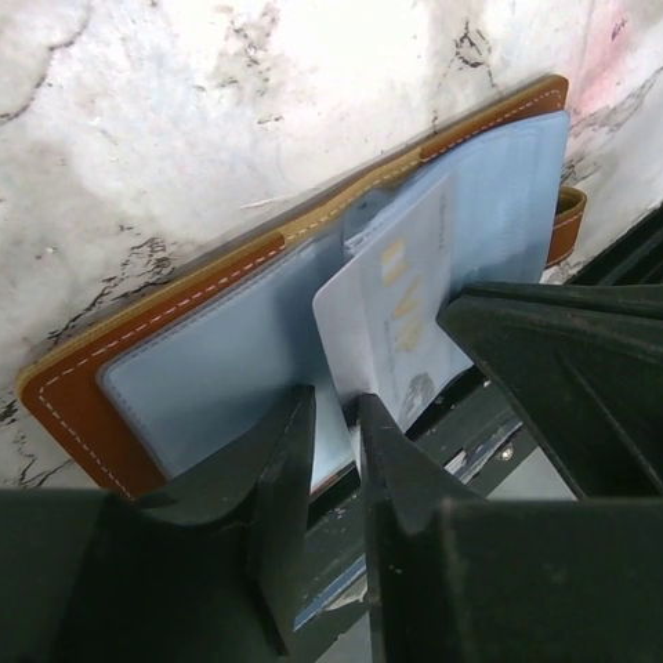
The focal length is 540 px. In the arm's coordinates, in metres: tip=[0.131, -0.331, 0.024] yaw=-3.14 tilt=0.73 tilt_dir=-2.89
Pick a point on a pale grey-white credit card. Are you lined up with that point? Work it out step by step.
Pale grey-white credit card: pixel (386, 346)
Going straight down, the gripper lands at: (319, 396)
Error right in the image ≈ 0.020 m
Error up in the image ≈ 0.011 m
Image right, in the arm's axes = (cos(yaw), sin(yaw)) = (cos(-3.14), sin(-3.14)) = (-1.000, -0.002)
Image up, in the arm's axes = (-sin(yaw), cos(yaw)) = (0.002, -1.000)
Move = error right · image right + error up · image up = 0.020 · (-1.000, -0.002) + 0.011 · (0.002, -1.000) = (-0.020, -0.011) m
New position = tip + move = (0.131, -0.331) + (-0.020, -0.011) = (0.111, -0.342) m
Distance to move = √((-0.020)² + (-0.011)²) = 0.023 m
Lined up (within 0.02 m)? 0.023 ≥ 0.02, so no
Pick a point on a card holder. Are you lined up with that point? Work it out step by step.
Card holder: pixel (192, 387)
Going straight down, the gripper lands at: (319, 396)
Error right in the image ≈ -0.034 m
Error up in the image ≈ 0.028 m
Image right, in the arm's axes = (cos(yaw), sin(yaw)) = (cos(-3.14), sin(-3.14)) = (-1.000, -0.002)
Image up, in the arm's axes = (-sin(yaw), cos(yaw)) = (0.002, -1.000)
Move = error right · image right + error up · image up = -0.034 · (-1.000, -0.002) + 0.028 · (0.002, -1.000) = (0.034, -0.028) m
New position = tip + move = (0.131, -0.331) + (0.034, -0.028) = (0.165, -0.359) m
Distance to move = √(0.034² + (-0.028)²) = 0.044 m
Lined up (within 0.02 m)? 0.044 ≥ 0.02, so no
